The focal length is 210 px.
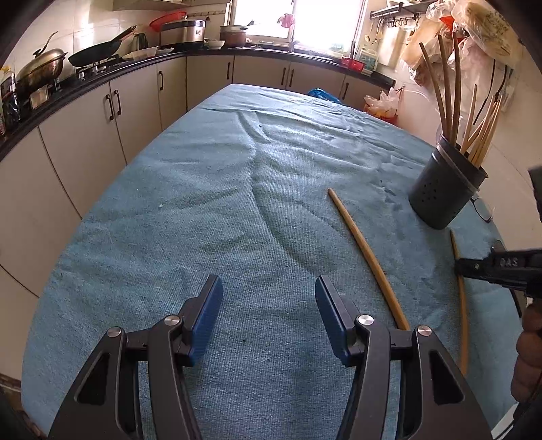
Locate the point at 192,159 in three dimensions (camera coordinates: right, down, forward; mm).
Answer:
(-84, -71, 206)

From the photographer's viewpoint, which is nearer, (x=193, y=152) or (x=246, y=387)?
(x=246, y=387)

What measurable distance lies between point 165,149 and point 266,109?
0.211 metres

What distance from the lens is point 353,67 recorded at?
1.043 m

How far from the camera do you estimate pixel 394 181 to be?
9.90 inches

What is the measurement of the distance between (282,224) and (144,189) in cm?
13.2

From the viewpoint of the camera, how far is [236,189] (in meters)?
0.187

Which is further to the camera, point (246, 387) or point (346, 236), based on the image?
point (346, 236)

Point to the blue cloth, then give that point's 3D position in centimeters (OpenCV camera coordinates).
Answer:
[203,190], at (-6.0, -3.2, 18.0)

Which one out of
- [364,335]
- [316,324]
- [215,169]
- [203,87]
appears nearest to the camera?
[364,335]

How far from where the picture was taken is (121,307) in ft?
0.332

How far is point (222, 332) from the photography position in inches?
4.26

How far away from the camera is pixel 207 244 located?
14.5 cm

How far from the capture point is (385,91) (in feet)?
3.412

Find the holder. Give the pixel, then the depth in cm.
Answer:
[444,196], 17.7 cm

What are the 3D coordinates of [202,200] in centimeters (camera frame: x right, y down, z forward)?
(-5.7, -2.2, 17.1)

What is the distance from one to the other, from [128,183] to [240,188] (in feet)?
0.377

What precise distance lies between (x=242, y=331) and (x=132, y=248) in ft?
0.322

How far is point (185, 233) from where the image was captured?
0.148m
